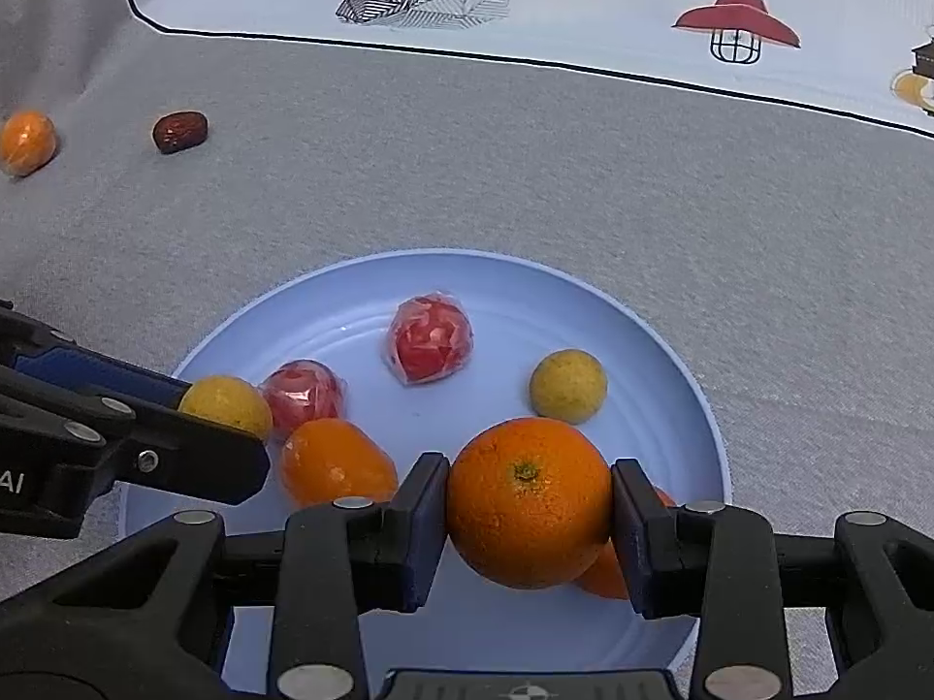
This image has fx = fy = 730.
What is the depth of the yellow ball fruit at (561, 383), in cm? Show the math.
Physical size ≈ 2.6 cm
Edge pixels: (532, 375), (605, 395)
Size in the image = √((605 − 532)² + (395 − 375)²) = 76 px
Distance = focal length × physical size ÷ size in the image = 730 × 2.6 ÷ 76 = 25.0 cm
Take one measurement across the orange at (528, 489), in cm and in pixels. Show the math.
Physical size ≈ 3.3 cm
Edge pixels: (528, 418), (528, 588)
Size in the image = 588 − 418 = 170 px
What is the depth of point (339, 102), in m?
0.401
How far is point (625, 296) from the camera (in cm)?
30.2
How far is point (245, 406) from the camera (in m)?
0.175
